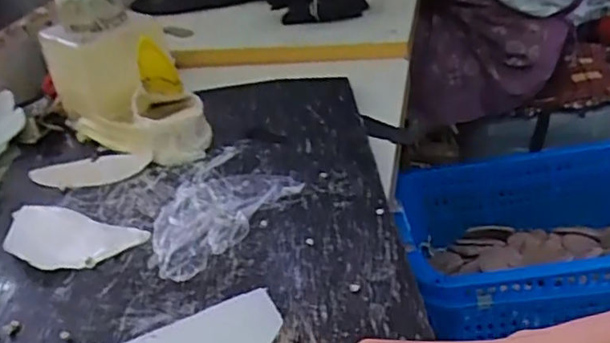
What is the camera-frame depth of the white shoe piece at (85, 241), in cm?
54.1
